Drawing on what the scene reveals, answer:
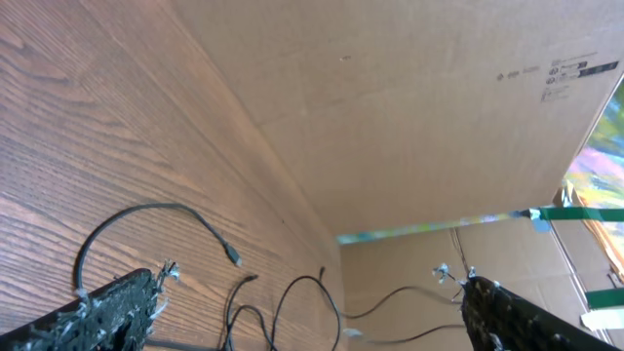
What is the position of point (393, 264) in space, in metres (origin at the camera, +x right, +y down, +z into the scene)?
(0.304, 0.333, 1.194)

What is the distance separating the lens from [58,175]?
25.9 centimetres

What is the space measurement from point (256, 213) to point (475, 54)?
50.9 centimetres

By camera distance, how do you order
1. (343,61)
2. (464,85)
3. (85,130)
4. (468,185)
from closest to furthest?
(85,130)
(343,61)
(464,85)
(468,185)

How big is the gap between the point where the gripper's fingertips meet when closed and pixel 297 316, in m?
0.66

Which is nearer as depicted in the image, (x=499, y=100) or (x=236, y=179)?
(x=236, y=179)

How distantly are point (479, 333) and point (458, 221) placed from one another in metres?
1.21

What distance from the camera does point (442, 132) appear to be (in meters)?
0.77

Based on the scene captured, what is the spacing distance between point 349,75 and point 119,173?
446 millimetres

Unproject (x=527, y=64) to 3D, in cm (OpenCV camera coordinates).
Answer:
(42.0, -21.8, 61.2)

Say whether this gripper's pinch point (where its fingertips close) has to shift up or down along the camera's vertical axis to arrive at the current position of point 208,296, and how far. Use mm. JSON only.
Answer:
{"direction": "down", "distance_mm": 124}

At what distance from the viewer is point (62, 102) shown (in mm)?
275

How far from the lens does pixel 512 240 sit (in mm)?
1109

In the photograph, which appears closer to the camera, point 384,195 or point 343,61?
point 343,61

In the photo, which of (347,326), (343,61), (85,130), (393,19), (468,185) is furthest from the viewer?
(347,326)

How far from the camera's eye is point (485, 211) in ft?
3.65

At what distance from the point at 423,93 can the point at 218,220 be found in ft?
1.59

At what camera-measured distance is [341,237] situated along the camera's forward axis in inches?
50.08

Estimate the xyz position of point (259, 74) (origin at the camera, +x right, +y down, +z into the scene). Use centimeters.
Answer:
(-10.1, -19.5, 60.5)

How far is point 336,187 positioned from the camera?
95.5 centimetres

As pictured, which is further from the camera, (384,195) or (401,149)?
(384,195)

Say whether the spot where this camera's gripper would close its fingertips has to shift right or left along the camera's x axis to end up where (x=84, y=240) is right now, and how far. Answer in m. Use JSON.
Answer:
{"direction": "left", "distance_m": 0.194}

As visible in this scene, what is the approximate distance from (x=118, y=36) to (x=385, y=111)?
1.695ft

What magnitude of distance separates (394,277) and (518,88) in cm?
76.7

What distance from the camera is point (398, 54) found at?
1.915ft

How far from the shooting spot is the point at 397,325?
42.58 inches

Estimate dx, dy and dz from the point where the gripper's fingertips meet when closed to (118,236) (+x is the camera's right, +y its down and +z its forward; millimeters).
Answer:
(-186, 24, 206)
